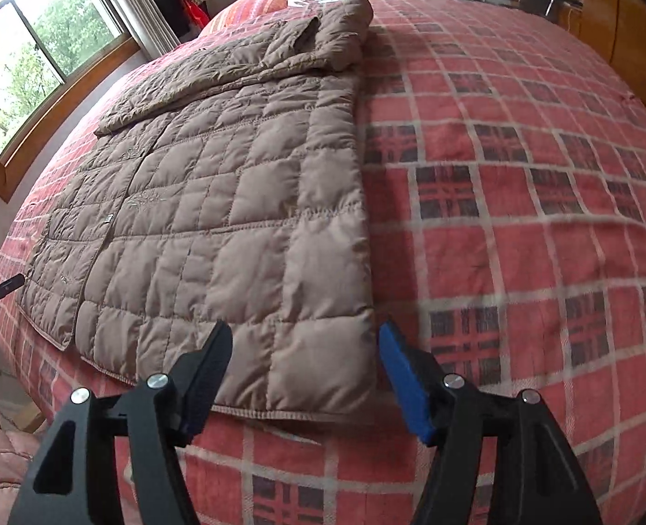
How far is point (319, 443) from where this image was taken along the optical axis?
13.2 centimetres

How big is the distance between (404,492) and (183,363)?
0.129 m

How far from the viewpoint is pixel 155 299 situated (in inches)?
7.09

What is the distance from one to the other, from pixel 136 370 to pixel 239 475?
0.102 metres

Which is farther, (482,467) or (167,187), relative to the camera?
(167,187)

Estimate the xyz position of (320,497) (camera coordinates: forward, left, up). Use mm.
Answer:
(116, -1, -128)

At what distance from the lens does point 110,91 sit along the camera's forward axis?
24.88 inches

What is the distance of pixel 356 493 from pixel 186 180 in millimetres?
275

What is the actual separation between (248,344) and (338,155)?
0.469 feet

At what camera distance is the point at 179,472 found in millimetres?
46

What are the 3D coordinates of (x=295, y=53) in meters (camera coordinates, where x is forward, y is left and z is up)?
(0.264, 0.029, 0.243)

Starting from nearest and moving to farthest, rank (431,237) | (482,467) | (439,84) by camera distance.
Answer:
(482,467), (431,237), (439,84)

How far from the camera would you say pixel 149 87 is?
34.5cm

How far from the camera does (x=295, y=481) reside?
0.123 meters

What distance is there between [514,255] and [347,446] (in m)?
0.149

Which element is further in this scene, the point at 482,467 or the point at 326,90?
the point at 326,90

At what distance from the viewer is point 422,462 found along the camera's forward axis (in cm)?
11.5

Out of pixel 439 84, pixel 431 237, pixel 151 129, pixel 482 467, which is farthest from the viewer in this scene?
pixel 151 129

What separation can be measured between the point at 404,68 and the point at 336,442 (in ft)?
1.152

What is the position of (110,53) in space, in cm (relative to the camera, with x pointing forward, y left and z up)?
(112.2, 144.2, 144.4)

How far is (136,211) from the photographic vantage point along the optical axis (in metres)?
0.232

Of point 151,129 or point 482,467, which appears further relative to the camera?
point 151,129

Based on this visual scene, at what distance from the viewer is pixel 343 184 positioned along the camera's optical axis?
0.186 m
